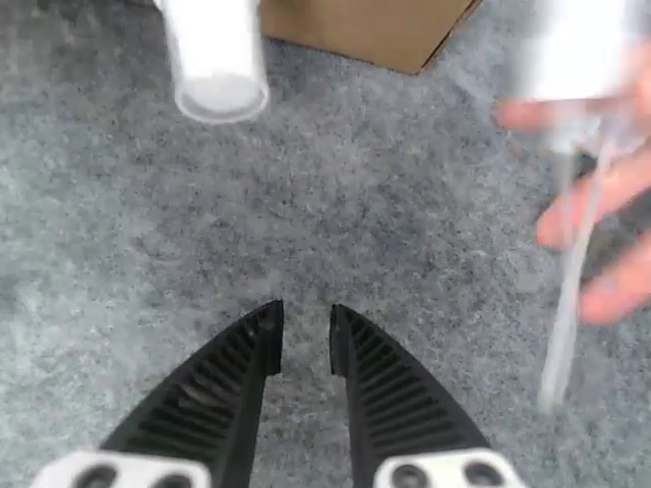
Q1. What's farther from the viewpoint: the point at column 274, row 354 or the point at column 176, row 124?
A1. The point at column 176, row 124.

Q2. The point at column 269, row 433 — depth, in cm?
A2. Approximately 13.9 cm.

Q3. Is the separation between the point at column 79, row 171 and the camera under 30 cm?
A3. Yes.

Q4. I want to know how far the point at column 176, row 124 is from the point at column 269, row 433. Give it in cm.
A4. Approximately 10.2 cm.

